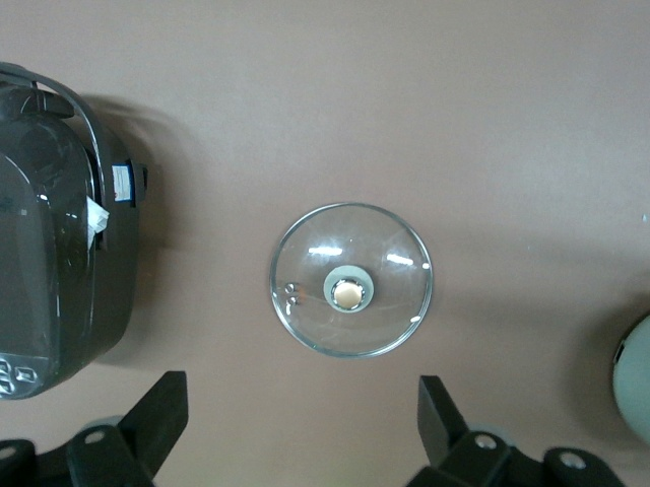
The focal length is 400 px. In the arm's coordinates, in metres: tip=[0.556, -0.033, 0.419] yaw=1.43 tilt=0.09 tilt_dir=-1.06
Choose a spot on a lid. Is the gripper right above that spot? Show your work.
Lid: pixel (306, 294)
Going straight down, the gripper lands at: (342, 248)
Error right in the picture ≈ -0.057 m
Error up in the picture ≈ -0.071 m
Picture right, in the arm's axes = (cos(yaw), sin(yaw)) = (cos(1.43), sin(1.43)) = (0.140, 0.990)
Picture up, in the arm's axes = (-sin(yaw), cos(yaw)) = (-0.990, 0.140)
Move = error right * picture right + error up * picture up = -0.057 * (0.140, 0.990) + (-0.071) * (-0.990, 0.140) = (0.062, -0.066) m
Goal = tip + move = (0.556, -0.033) + (0.062, -0.066) = (0.618, -0.099) m
Length of the move = sqrt(0.062^2 + (-0.066)^2) = 0.091 m
Lined up (within 0.02 m)? 0.091 >= 0.02, so no
